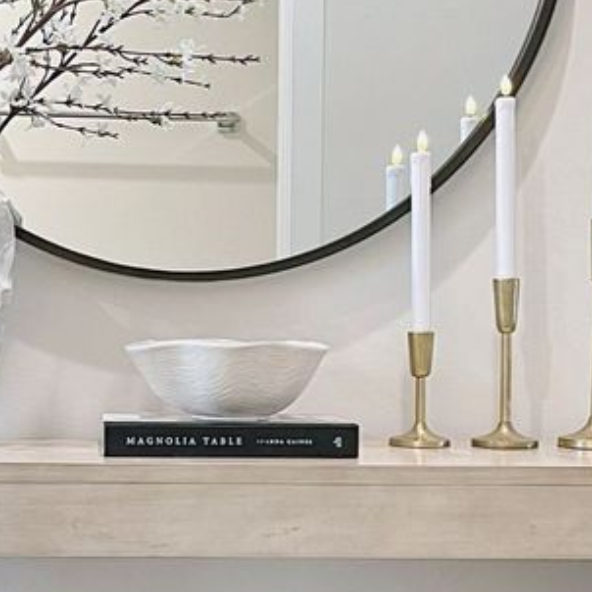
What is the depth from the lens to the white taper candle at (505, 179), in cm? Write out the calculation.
Opposite edges: (505, 81), (505, 279)
Real size across the line of sight ≈ 22.3 cm
Size in the image = 279 - 81 = 198 px
Focal length ≈ 1440 px
Depth = focal length × real size / size in the image = 1440 × 22.3 / 198 = 162.2 cm
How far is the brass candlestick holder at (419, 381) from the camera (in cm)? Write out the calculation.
Opposite edges: (419, 329), (418, 451)
Real size across the line of sight ≈ 13.9 cm
Size in the image = √((419 - 418)² + (451 - 329)²) = 122 px
Depth = focal length × real size / size in the image = 1440 × 13.9 / 122 = 164.1 cm
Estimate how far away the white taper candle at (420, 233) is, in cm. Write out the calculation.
Opposite edges: (420, 133), (420, 332)
Real size across the line of sight ≈ 22.4 cm
Size in the image = 332 - 133 = 199 px
Depth = focal length × real size / size in the image = 1440 × 22.4 / 199 = 162.1 cm
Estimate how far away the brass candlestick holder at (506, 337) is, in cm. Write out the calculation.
Opposite edges: (505, 278), (505, 453)
Real size across the line of sight ≈ 20.3 cm
Size in the image = 453 - 278 = 175 px
Depth = focal length × real size / size in the image = 1440 × 20.3 / 175 = 167.0 cm
